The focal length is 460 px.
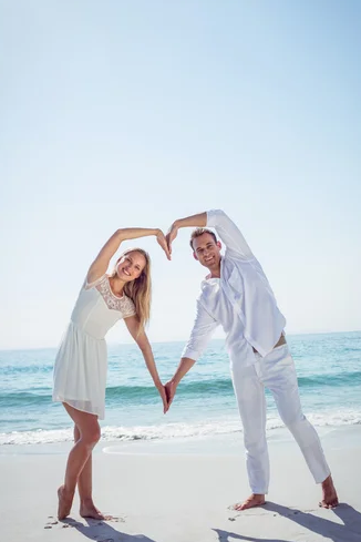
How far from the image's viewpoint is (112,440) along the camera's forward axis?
7409mm

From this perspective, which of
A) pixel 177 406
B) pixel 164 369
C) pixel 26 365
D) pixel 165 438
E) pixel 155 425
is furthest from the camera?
pixel 26 365

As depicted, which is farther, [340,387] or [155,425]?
[340,387]

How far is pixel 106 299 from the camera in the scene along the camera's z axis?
3600 mm

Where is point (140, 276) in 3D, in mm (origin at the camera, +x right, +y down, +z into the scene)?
(-335, 50, 3824)

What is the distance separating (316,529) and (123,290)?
223cm

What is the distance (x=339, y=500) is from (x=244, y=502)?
773 mm

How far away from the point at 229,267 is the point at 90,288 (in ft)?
3.74

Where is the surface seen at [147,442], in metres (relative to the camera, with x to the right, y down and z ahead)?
(-0.52, 2.72, 7.17)

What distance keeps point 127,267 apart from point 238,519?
205 cm

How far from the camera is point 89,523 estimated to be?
3.32m

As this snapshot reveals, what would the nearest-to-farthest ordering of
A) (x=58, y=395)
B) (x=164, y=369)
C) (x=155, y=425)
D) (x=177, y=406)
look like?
(x=58, y=395), (x=155, y=425), (x=177, y=406), (x=164, y=369)

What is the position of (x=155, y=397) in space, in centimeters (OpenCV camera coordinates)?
(-82, 417, 1499)

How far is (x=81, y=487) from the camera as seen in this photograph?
11.6ft

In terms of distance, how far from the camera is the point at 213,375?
18865 millimetres

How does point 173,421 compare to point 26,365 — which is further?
point 26,365

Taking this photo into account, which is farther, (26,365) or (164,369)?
(26,365)

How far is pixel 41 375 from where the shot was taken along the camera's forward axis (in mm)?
23357

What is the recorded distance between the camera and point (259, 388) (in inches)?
141

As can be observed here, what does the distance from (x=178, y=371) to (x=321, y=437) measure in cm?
381

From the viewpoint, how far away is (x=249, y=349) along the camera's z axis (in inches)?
140

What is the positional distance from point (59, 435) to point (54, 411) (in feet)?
12.7

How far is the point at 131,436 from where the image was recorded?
7788mm
